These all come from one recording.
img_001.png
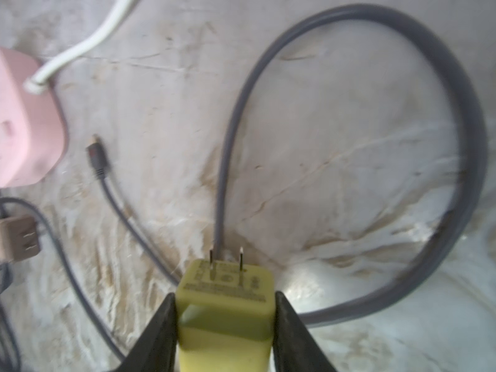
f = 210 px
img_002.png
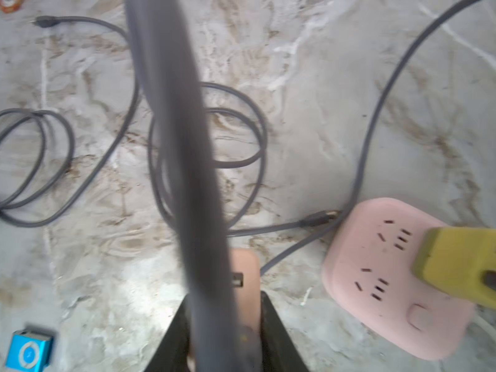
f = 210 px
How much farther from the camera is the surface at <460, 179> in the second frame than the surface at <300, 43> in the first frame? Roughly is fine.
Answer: 12 centimeters
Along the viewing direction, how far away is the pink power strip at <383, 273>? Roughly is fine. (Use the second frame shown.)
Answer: 18 centimeters
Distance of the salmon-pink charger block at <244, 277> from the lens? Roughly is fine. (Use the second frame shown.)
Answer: 8 centimeters
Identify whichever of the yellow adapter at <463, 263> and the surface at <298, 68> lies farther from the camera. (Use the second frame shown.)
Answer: the surface at <298, 68>
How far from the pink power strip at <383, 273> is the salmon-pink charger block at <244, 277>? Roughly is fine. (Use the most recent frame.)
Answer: 15 centimeters
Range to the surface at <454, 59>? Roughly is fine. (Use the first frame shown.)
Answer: 9 centimeters
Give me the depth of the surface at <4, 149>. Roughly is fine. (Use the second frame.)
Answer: 23 centimeters
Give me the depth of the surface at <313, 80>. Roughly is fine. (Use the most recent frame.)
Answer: 24 centimeters
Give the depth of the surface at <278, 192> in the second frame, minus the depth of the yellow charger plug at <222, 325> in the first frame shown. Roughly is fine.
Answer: 15 centimeters
